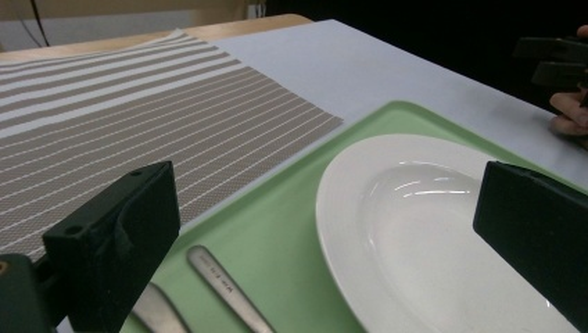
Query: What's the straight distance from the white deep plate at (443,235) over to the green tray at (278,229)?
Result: 5.1 inches
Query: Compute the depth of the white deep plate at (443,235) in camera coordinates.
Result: 9.1 inches
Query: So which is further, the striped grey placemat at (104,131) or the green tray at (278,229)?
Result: the striped grey placemat
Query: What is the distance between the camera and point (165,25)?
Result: 78.9 inches
